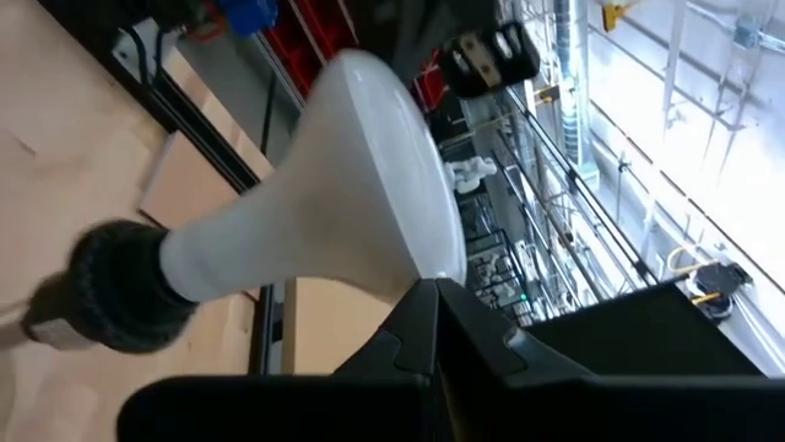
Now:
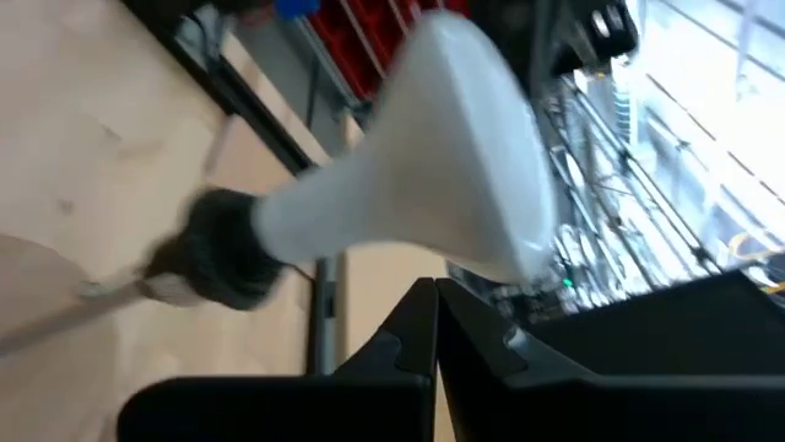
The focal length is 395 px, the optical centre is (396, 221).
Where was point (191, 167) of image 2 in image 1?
[123, 186]
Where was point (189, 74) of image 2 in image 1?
[125, 89]
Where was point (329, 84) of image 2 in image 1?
[287, 100]
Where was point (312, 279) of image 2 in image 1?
[256, 301]
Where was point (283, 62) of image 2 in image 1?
[238, 77]
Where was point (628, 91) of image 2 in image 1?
[575, 115]
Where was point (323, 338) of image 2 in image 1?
[267, 362]
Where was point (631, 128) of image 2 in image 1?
[578, 149]
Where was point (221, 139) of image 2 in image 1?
[159, 156]
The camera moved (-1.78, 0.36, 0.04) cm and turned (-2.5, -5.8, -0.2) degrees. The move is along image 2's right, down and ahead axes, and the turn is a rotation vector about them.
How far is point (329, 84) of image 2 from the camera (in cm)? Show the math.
Match in image 1: (287, 100)
Lens distortion: small
Corrected for the turn = (287, 100) rotated by (2.5, 5.8, 0.2) degrees = (328, 84)
Shift in x = 328 - 329 = -1 px, too small to triangulate
Depth by eye ≈ 332.2 cm
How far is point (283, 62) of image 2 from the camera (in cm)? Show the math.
Match in image 1: (238, 77)
Lens distortion: small
Corrected for the turn = (238, 77) rotated by (2.5, 5.8, 0.2) degrees = (281, 62)
Shift in x = 281 - 283 = -2 px, too small to triangulate
Depth by eye ≈ 264.7 cm
